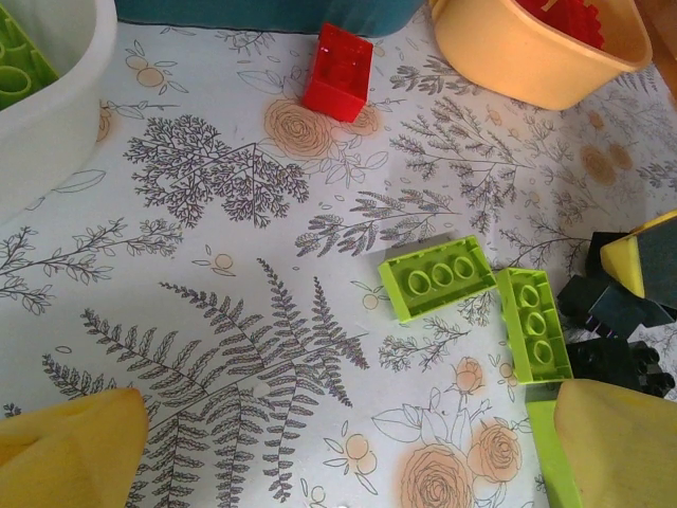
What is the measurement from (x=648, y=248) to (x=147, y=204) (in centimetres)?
25.0

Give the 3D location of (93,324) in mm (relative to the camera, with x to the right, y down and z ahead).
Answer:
(-94, 26, 155)

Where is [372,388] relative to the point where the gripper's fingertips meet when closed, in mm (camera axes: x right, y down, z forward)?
(12, 28, 97)

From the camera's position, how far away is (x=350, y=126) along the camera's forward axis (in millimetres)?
244

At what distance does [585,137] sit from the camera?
34.9 centimetres

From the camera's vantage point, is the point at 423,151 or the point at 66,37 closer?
the point at 66,37

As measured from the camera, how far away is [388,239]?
225 millimetres

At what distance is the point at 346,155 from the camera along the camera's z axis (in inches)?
9.26

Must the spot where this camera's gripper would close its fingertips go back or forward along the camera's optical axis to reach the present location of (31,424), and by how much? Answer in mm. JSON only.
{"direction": "back", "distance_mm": 19}

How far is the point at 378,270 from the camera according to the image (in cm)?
21.5

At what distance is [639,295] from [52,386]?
27.7 cm

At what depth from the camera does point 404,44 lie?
294mm

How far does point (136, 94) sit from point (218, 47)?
0.187ft

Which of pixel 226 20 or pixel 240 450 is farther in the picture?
pixel 226 20

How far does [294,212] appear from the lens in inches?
8.19

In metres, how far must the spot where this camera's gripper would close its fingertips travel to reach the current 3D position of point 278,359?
0.090

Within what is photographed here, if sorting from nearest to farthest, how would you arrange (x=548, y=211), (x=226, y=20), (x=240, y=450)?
(x=240, y=450)
(x=226, y=20)
(x=548, y=211)

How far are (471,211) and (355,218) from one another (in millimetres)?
83

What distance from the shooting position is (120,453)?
0.085 metres

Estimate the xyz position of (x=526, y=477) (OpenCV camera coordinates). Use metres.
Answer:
(0.092, 0.112, 0.205)

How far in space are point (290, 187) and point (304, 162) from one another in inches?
0.74

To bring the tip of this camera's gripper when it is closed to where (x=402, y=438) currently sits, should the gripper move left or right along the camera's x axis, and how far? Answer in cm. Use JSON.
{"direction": "right", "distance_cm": 2.6}

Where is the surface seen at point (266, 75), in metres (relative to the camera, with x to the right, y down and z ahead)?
(-0.043, -0.102, 0.233)

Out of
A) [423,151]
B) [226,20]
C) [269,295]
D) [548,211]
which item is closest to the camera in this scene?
[269,295]

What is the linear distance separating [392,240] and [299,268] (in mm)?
58

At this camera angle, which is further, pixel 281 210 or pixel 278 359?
pixel 281 210

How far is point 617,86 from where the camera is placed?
408 mm
